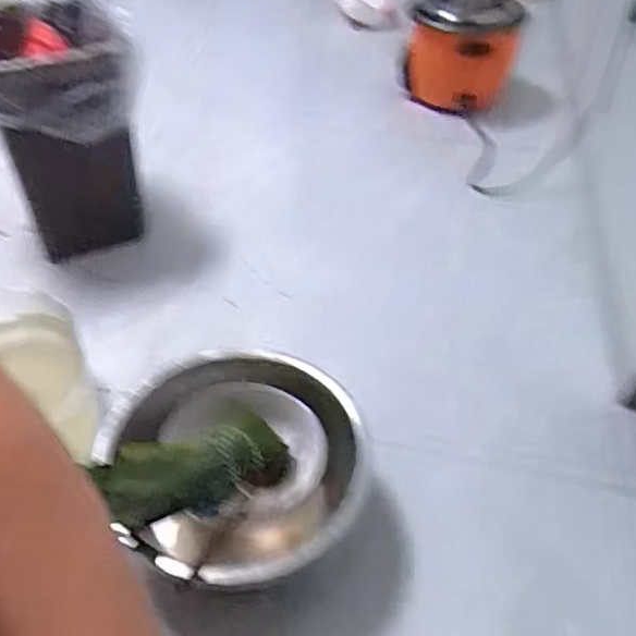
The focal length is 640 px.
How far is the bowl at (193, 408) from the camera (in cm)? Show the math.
Edges: (95, 453), (366, 453)
Physical size ≈ 28.0 cm
Size in pixels = 366 - 95 = 271 px
Depth = focal length · physical size / size in pixels = 640 · 28.0 / 271 = 66.1 cm
